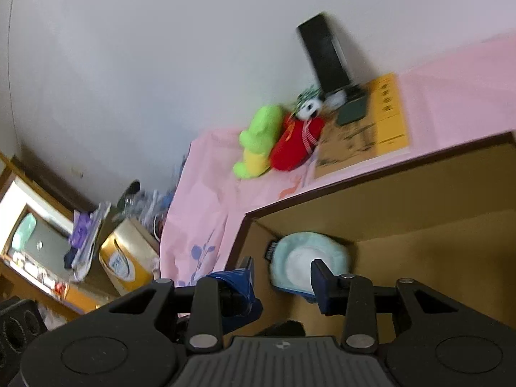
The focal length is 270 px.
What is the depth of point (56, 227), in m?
2.397
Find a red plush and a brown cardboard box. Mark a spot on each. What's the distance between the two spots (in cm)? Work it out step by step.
Red plush: at (295, 146), depth ≈ 53.3 cm
Brown cardboard box: at (459, 219), depth ≈ 24.6 cm
Difference across the image ≈ 21.1 cm
Depth difference = 53.3 - 24.6 = 28.7 cm
Distance = sqrt(difference across the image^2 + depth difference^2) = sqrt(21.1^2 + 28.7^2) = 35.6 cm
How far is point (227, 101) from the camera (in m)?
0.667
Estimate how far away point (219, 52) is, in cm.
54.7
